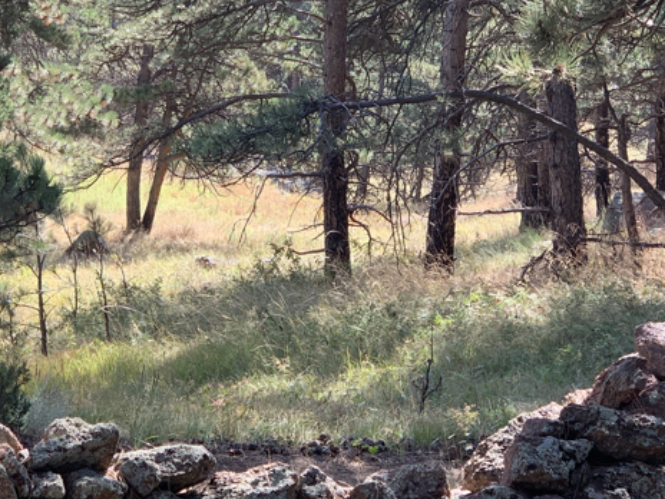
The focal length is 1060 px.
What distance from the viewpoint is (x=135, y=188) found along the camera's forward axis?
75.9ft

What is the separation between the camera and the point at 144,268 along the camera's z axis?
18595 millimetres

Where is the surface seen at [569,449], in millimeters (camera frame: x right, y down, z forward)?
(1102, 919, 5137)

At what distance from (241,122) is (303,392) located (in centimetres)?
262

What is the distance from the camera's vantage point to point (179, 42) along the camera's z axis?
1334cm

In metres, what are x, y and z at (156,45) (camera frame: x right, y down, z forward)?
(-2.43, -2.83, 14.41)

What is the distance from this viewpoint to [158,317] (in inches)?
502

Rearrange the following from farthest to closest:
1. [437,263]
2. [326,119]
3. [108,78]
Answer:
[108,78] > [437,263] > [326,119]

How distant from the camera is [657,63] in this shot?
741 cm

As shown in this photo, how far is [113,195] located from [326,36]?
16.9 metres

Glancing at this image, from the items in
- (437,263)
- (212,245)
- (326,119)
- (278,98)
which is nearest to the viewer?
(326,119)

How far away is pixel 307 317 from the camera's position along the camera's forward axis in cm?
1111

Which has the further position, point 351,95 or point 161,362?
point 351,95

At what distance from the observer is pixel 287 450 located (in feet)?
21.0

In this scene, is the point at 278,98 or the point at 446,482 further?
the point at 278,98

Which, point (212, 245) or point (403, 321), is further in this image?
point (212, 245)

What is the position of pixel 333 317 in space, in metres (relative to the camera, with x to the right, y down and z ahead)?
(0.00, 0.67, 10.87)

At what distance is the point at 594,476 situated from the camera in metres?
5.15

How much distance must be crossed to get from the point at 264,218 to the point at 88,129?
14.6m

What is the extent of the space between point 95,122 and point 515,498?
6.82m

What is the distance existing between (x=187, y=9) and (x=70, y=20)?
9.01 ft

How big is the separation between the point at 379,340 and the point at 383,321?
1.59 feet

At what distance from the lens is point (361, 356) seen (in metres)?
9.80
